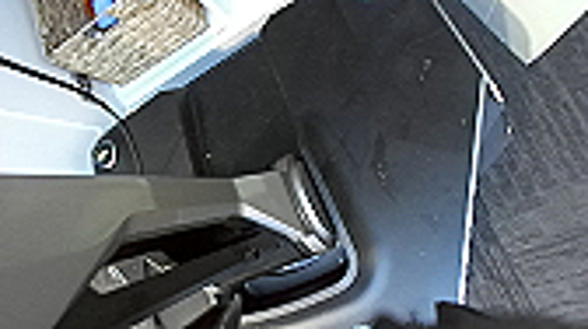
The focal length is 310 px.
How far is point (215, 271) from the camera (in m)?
0.21
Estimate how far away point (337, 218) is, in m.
0.37
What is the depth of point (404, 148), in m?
0.38
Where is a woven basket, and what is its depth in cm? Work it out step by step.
Pixel: (110, 54)
Edges: (47, 42), (183, 42)
Size in pixels = 183 - 47 = 136 px
Actual size ≈ 31.1 cm
Distance from the camera = focal length × actual size / size in pixels = 310 × 31.1 / 136 = 70.9 cm
